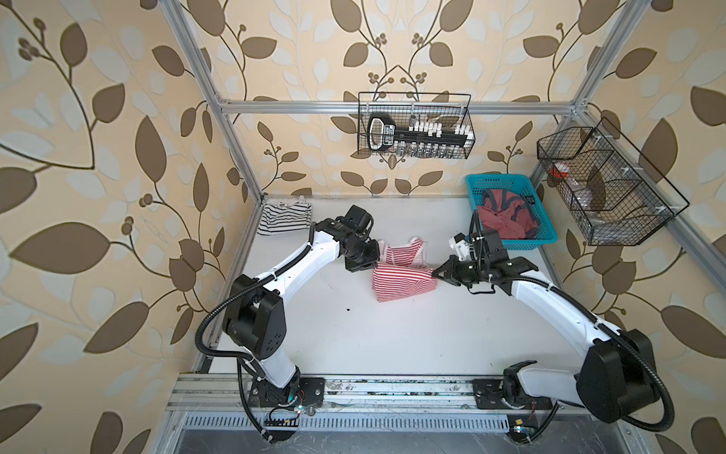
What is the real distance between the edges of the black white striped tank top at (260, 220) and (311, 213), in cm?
19.8
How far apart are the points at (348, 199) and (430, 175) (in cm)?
36.9
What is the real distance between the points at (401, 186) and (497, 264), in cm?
67.7
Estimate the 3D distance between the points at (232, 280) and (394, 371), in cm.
66.1
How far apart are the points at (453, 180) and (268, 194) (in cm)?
83.2
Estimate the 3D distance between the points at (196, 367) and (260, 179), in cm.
72.5
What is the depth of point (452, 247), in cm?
80.3
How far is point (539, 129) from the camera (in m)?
1.015
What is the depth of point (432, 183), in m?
1.216
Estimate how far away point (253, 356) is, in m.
0.484
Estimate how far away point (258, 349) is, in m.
0.457
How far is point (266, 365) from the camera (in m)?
0.543
